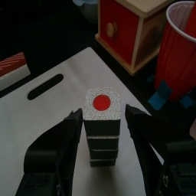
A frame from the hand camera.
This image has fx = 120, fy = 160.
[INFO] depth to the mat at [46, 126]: 23.3 cm
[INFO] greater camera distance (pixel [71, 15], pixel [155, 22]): Pixel [71, 15]
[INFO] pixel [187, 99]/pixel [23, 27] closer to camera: Pixel [187, 99]
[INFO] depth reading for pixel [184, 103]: 24.9 cm
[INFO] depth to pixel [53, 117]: 24.3 cm
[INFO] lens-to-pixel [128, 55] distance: 28.9 cm
